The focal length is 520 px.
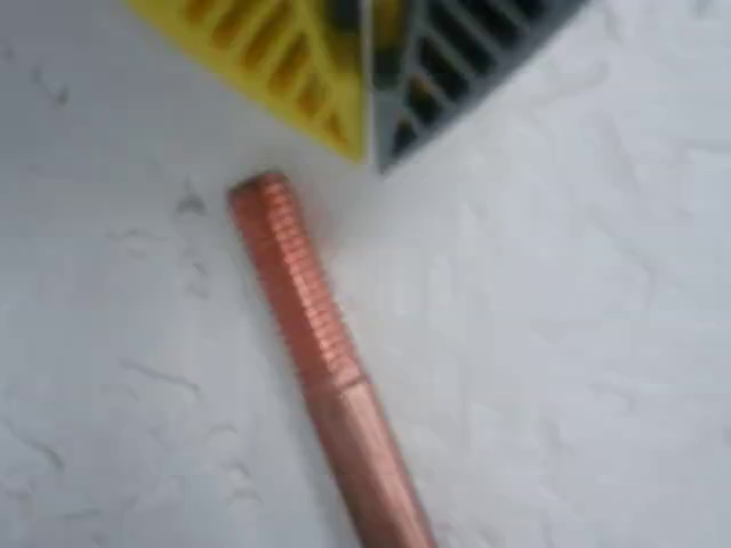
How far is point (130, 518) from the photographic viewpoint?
143 mm

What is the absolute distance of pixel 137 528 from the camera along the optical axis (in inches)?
5.60

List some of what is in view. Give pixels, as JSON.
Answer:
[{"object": "white mat", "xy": [571, 344]}, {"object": "copper-coloured bolt", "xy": [315, 355]}]
